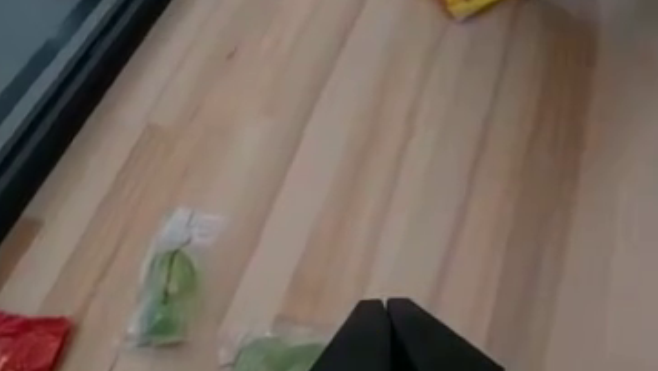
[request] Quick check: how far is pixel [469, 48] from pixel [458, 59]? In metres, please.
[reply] 0.011 m.
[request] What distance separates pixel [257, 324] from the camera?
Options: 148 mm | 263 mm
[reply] 263 mm
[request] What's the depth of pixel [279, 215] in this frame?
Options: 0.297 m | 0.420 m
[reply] 0.297 m
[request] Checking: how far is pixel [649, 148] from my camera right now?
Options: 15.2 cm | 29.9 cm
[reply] 29.9 cm
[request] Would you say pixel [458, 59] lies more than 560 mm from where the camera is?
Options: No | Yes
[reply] No
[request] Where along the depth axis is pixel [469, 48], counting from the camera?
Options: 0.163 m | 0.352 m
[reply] 0.352 m
